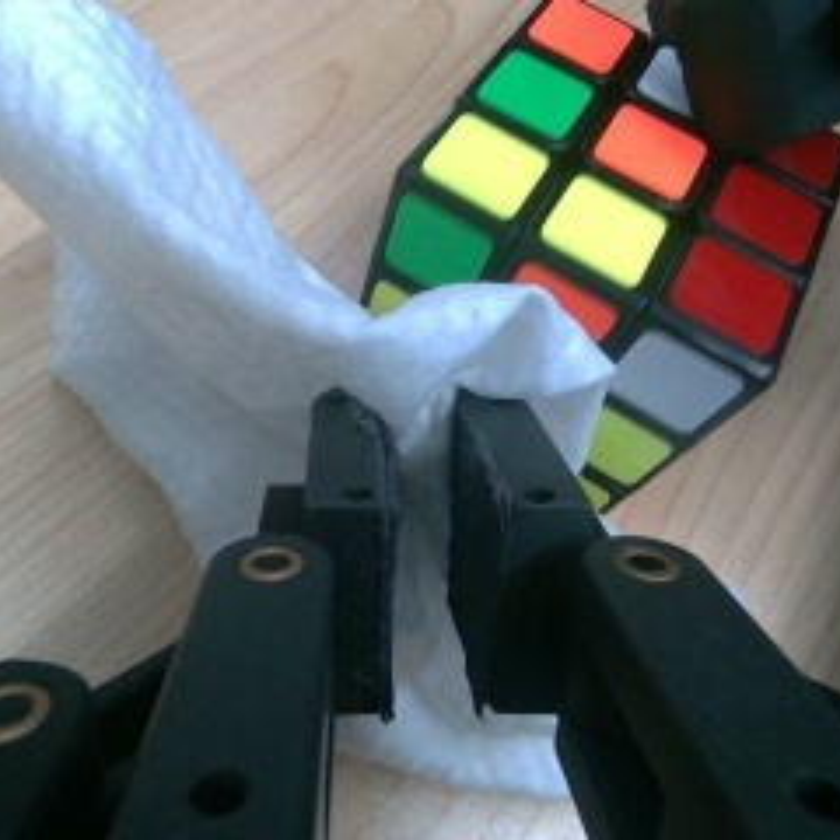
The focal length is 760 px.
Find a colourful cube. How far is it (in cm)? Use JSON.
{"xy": [568, 190], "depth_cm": 11.0}
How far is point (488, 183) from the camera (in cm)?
11.0
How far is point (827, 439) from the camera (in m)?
0.16
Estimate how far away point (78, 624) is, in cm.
12.5
